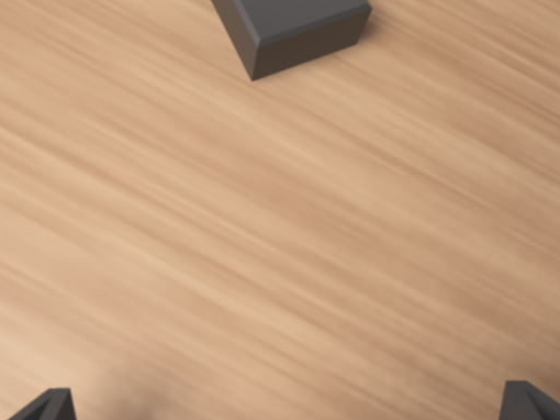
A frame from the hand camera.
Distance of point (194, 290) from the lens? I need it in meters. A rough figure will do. 0.16 m
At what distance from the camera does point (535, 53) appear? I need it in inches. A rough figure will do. 8 in
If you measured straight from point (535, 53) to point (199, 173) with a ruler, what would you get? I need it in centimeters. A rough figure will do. 11 cm
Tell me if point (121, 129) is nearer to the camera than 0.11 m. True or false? false
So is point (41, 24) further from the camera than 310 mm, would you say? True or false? false
